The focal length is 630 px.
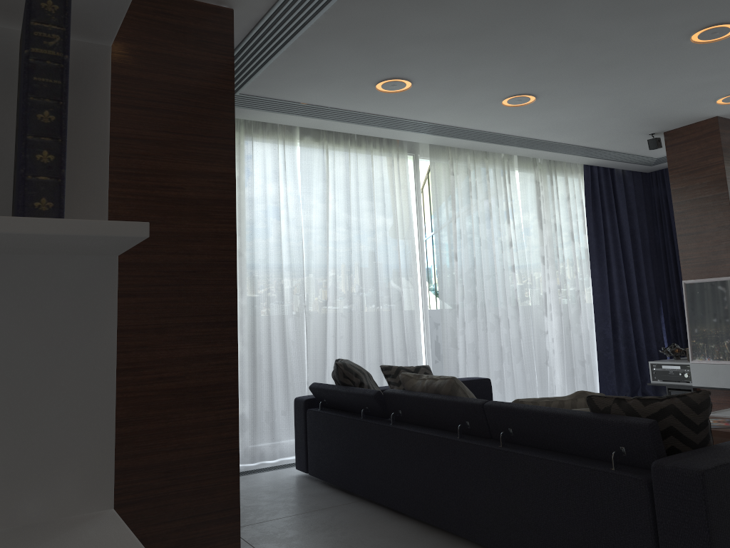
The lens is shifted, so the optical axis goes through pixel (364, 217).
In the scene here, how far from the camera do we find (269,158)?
198 inches

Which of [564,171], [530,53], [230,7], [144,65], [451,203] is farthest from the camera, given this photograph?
[564,171]

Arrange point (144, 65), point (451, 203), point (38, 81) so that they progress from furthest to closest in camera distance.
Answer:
1. point (451, 203)
2. point (144, 65)
3. point (38, 81)

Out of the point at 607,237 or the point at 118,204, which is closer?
the point at 118,204

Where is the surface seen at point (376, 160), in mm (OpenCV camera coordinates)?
(98, -509, 5578)

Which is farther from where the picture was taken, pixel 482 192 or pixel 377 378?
pixel 482 192

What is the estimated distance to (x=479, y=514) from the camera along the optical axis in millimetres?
2663

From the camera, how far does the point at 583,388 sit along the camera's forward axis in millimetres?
6321

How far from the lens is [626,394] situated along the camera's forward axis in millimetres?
6673

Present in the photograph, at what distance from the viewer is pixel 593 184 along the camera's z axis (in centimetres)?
691

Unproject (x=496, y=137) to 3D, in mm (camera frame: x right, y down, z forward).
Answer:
(1173, -716, 5615)

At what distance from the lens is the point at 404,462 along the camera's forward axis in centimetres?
314

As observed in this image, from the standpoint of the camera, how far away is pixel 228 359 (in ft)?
9.35

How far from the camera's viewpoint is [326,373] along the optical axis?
4925 millimetres

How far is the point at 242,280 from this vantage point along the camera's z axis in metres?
4.76

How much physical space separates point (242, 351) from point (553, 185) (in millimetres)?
3734

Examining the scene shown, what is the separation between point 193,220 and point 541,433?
1745 millimetres

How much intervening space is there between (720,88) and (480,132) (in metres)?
1.82

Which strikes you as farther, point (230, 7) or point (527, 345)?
point (527, 345)

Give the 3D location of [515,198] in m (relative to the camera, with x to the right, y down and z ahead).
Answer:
(1.50, -0.19, 6.27)

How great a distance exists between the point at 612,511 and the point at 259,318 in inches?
124

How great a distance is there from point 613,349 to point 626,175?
1996 millimetres

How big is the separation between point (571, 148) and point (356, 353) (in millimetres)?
2906
